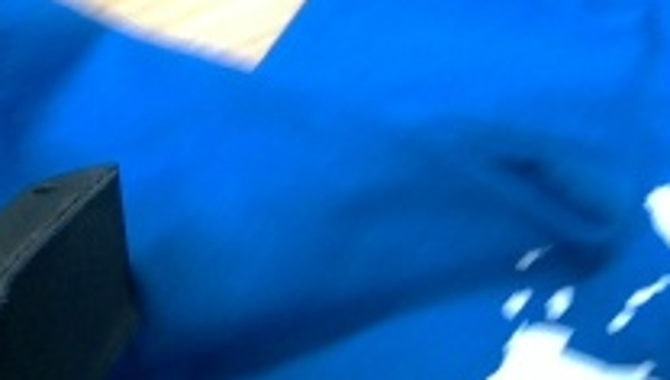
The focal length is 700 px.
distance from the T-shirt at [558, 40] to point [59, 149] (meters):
0.081
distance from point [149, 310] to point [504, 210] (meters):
0.050
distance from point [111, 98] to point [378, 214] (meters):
0.045
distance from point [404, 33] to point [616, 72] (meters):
0.035
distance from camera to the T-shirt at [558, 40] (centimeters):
11.5
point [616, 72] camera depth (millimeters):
113
